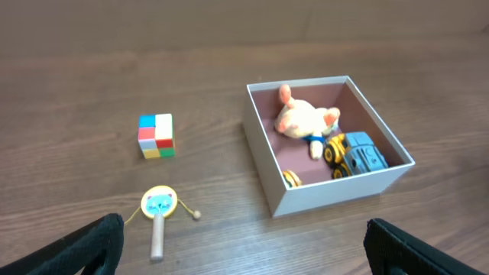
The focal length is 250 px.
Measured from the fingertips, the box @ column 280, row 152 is 34.7 centimeters away.
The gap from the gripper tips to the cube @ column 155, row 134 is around 31.1 centimeters.
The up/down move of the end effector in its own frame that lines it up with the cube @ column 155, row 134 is 8.6 centimeters down.
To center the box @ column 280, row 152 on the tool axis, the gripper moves 6.2 centimeters right and 14.2 centimeters down.
